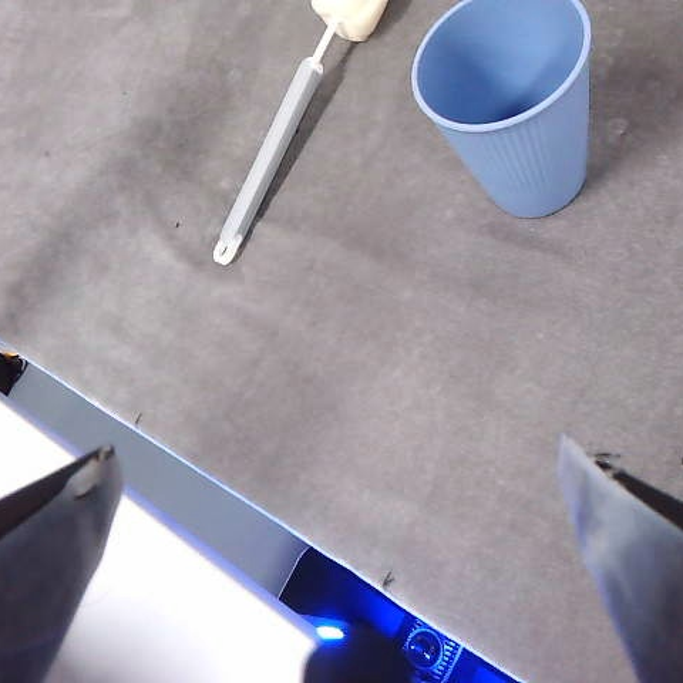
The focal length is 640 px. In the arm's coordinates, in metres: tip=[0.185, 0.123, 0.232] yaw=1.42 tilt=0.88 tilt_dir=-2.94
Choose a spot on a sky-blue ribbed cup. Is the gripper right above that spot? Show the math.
Sky-blue ribbed cup: at (501, 64)
Spot straight below the gripper: (519, 569)
Error right in the picture ≈ 0.029 m (measured parallel to the ground, though from here the point appears left of the landing spot)
Error up in the picture ≈ 0.253 m
Picture right, in the arm's axes = (cos(yaw), sin(yaw)) = (cos(1.42), sin(1.42)) = (0.150, 0.989)
Picture up, in the arm's axes = (-sin(yaw), cos(yaw)) = (-0.989, 0.150)
Move = error right * picture right + error up * picture up = 0.029 * (0.150, 0.989) + 0.253 * (-0.989, 0.150) = (-0.246, 0.067) m
Goal = tip + move = (0.185, 0.123) + (-0.246, 0.067) = (-0.061, 0.190) m
Distance to move = sqrt((-0.246)^2 + 0.067^2) = 0.255 m
Lined up (within 0.02 m)? 0.255 >= 0.02, so no
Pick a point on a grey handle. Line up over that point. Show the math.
Grey handle: at (309, 74)
Spot straight below the gripper: (519, 569)
Error right in the picture ≈ -0.112 m
Error up in the picture ≈ 0.353 m
Picture right, in the arm's axes = (cos(yaw), sin(yaw)) = (cos(1.42), sin(1.42)) = (0.150, 0.989)
Picture up, in the arm's axes = (-sin(yaw), cos(yaw)) = (-0.989, 0.150)
Move = error right * picture right + error up * picture up = -0.112 * (0.150, 0.989) + 0.353 * (-0.989, 0.150) = (-0.366, -0.058) m
Goal = tip + move = (0.185, 0.123) + (-0.366, -0.058) = (-0.181, 0.065) m
Distance to move = sqrt((-0.366)^2 + (-0.058)^2) = 0.371 m
Lined up before the move (within 0.02 m)? 0.371 >= 0.02, so no
